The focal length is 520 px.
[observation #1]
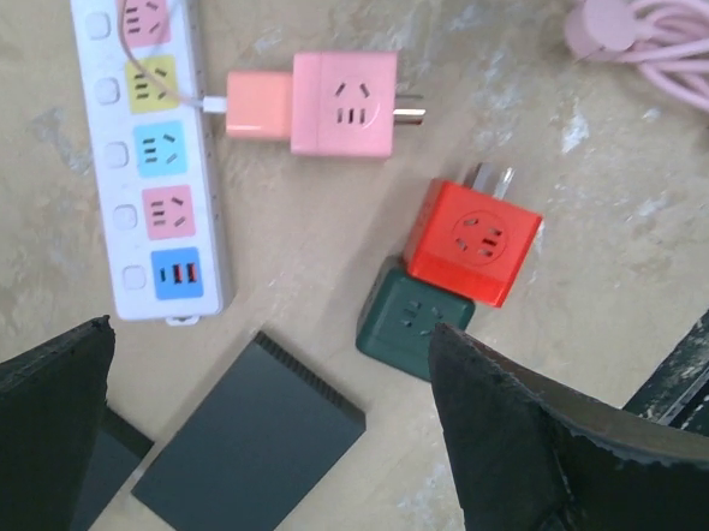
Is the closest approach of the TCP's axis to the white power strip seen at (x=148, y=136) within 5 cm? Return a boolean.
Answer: false
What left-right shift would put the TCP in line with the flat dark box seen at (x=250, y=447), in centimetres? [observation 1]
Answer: 2.6 left
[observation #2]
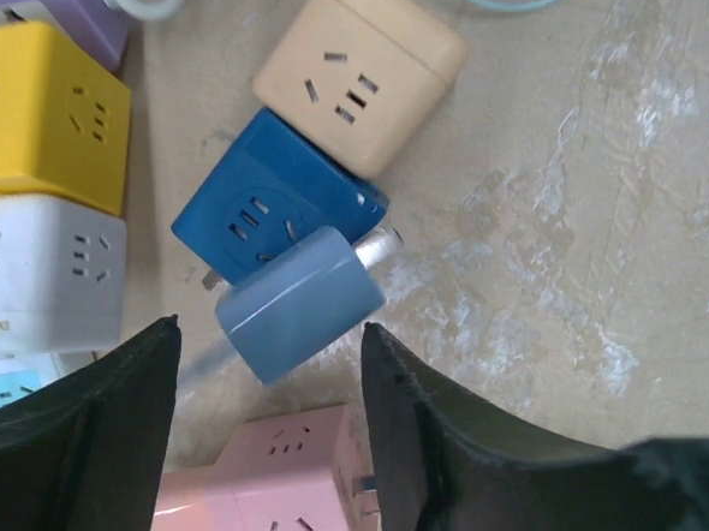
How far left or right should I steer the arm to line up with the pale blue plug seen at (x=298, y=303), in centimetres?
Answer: 0.8 right
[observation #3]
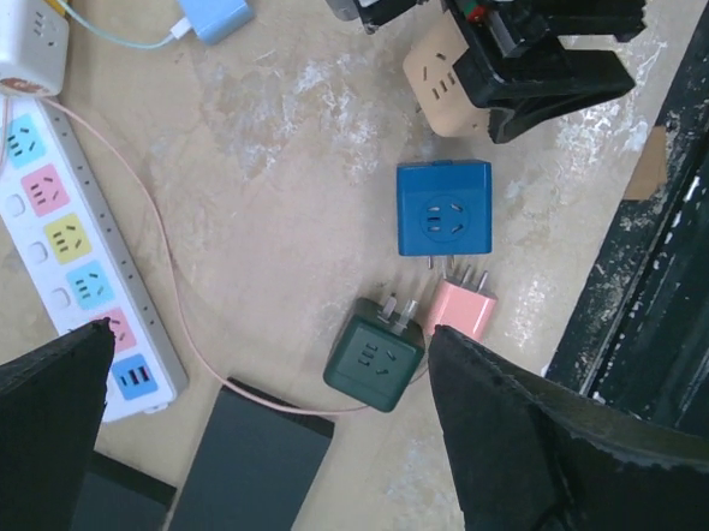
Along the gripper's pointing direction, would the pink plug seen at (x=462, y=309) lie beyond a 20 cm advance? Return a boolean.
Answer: false
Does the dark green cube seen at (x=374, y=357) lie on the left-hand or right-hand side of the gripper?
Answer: right
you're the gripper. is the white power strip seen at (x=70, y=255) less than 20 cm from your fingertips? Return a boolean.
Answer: false
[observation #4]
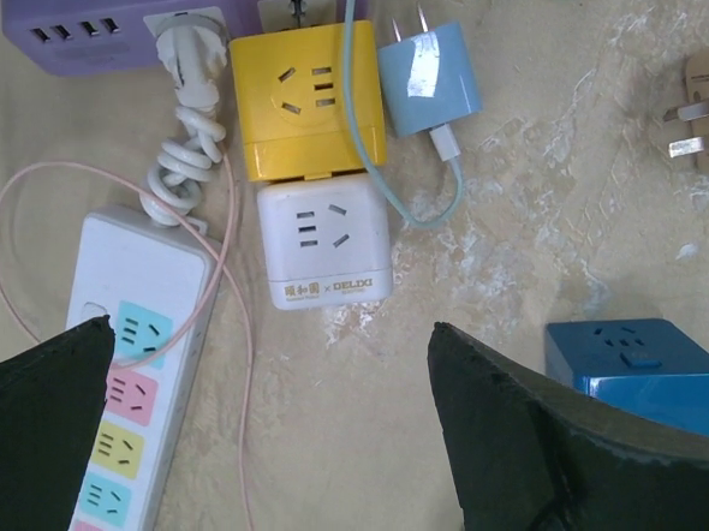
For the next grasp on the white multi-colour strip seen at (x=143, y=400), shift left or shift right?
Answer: left
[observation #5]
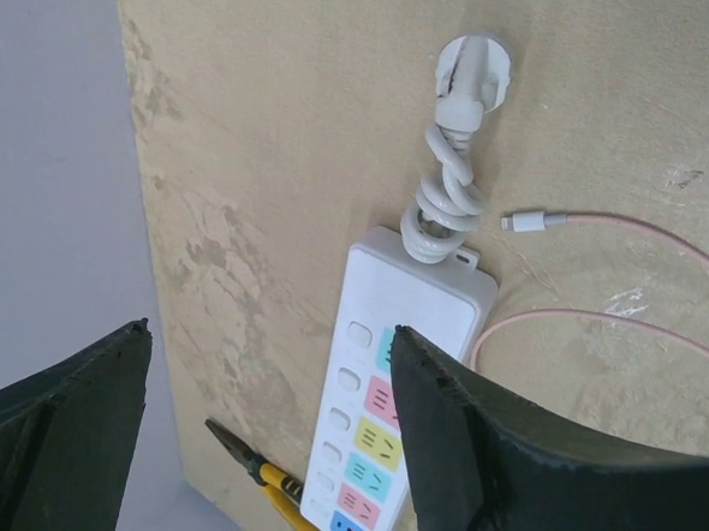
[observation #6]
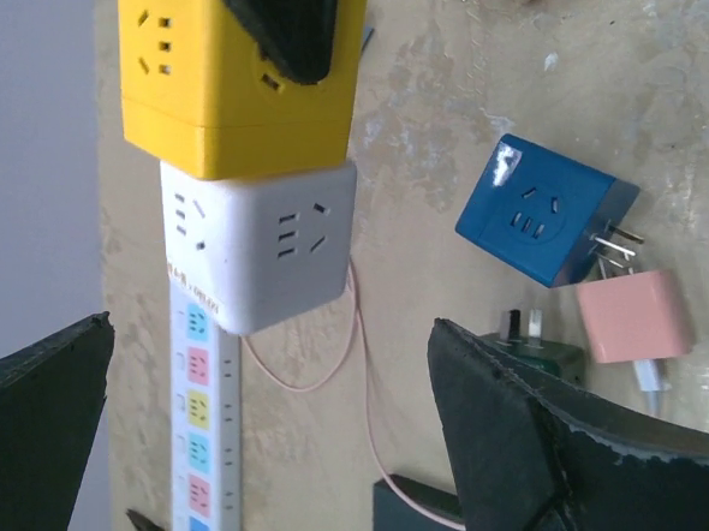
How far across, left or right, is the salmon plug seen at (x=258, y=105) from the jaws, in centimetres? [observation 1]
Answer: 1.5 left
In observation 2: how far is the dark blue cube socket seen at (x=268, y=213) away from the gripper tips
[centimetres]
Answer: 5.3
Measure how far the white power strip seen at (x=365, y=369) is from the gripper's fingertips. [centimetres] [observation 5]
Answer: 19.0
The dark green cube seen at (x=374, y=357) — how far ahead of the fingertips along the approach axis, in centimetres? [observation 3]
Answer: 10.1
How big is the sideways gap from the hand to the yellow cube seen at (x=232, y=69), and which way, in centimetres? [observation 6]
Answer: 0.9 left
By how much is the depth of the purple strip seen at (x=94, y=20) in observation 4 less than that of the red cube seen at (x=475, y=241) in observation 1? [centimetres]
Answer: 7.7
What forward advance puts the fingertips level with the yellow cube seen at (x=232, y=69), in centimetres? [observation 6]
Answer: 4.5
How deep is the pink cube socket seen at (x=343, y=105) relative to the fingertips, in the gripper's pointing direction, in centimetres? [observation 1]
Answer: 17.4
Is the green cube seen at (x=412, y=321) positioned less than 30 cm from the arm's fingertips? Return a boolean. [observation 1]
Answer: true
